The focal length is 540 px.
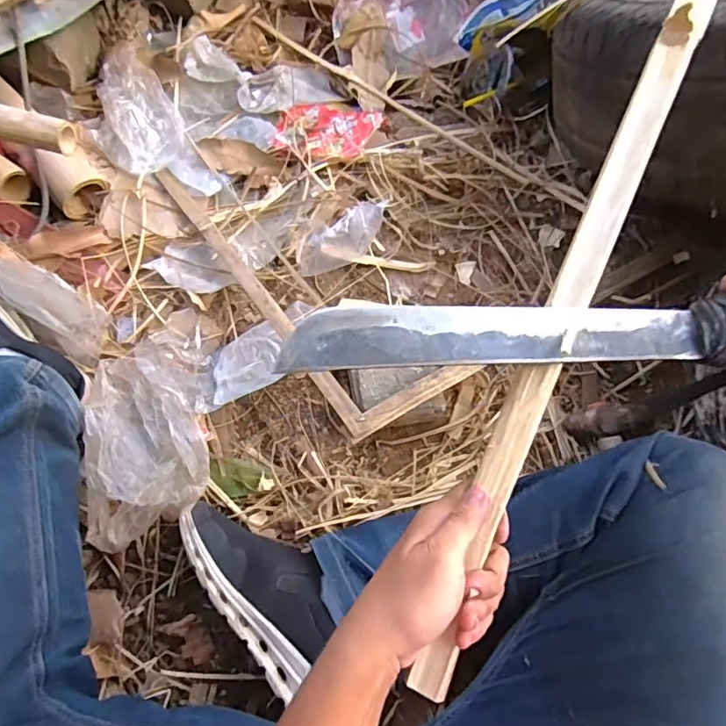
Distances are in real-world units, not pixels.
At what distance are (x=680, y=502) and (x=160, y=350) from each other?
0.58 meters

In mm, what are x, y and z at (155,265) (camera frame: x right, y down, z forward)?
(-282, -130, 707)

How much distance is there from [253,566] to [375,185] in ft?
1.72

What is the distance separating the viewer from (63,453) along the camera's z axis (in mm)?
577

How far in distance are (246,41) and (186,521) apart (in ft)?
2.53

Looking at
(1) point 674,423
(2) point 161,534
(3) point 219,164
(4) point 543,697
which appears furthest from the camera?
(3) point 219,164

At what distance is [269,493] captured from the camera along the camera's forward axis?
2.064ft

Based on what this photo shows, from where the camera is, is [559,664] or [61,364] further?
[61,364]

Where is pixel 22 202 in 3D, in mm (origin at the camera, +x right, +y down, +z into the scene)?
(-486, -227, 732)

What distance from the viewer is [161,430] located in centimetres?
61.3

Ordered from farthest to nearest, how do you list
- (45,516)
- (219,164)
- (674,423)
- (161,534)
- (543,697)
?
1. (219,164)
2. (674,423)
3. (161,534)
4. (45,516)
5. (543,697)

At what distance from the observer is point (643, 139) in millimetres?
383

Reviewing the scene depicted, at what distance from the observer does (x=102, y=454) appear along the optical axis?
58.5 centimetres

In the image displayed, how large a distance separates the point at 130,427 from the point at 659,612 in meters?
0.57

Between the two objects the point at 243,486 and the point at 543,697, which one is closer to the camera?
the point at 543,697

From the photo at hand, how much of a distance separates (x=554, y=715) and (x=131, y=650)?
428 millimetres

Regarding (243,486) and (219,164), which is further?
(219,164)

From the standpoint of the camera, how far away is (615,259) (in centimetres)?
74.7

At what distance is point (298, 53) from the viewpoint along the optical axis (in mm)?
886

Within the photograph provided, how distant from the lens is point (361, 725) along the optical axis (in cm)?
30.1

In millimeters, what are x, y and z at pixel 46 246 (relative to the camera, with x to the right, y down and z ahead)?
(-431, -157, 699)

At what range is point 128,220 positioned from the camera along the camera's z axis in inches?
29.43
